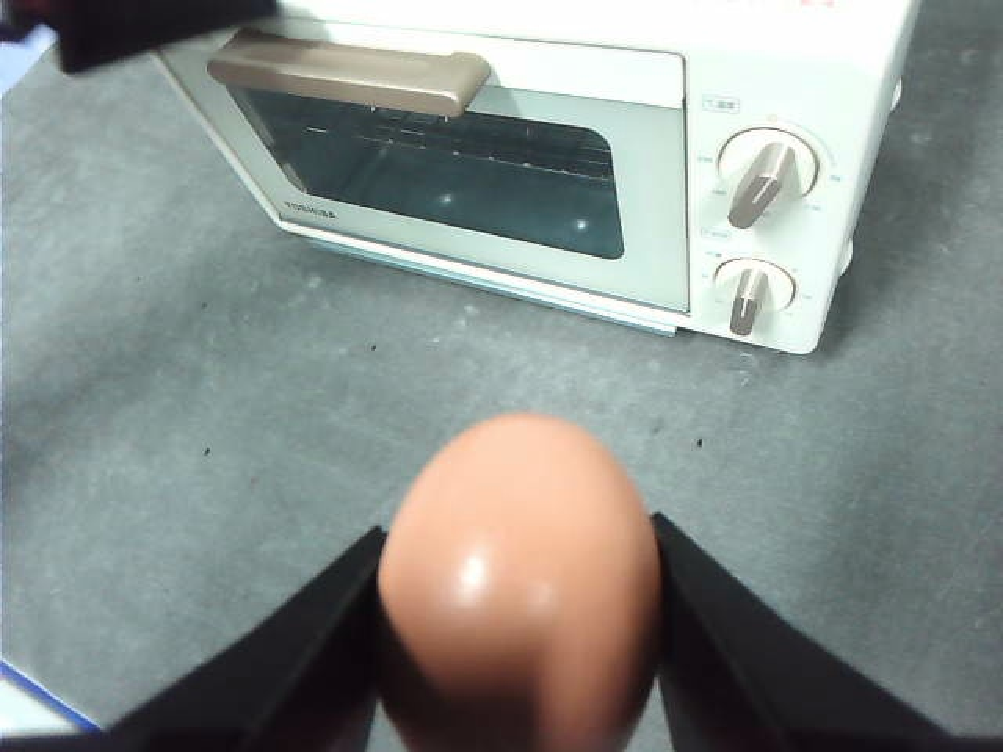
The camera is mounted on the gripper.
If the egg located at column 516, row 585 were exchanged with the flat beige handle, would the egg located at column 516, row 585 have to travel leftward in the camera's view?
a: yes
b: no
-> a
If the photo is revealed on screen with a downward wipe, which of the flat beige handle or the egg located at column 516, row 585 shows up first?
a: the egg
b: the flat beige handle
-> b
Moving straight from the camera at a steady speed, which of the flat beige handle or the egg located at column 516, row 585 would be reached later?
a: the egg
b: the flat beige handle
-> b
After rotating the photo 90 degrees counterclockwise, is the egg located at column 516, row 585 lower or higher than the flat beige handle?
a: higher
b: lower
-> a
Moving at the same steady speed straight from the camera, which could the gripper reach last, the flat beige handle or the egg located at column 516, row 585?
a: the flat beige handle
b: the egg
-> a
